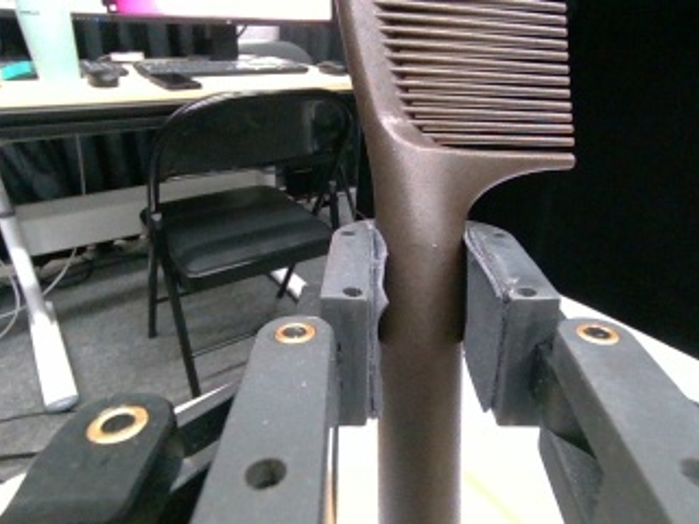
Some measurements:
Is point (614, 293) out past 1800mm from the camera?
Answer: No.
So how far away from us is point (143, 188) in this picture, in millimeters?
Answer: About 1456mm.
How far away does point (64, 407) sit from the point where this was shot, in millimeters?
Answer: About 1186mm.
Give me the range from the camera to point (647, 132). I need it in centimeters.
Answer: About 73.1cm.
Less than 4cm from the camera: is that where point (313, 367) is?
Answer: No.
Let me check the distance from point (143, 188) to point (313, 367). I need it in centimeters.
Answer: About 153.5cm.
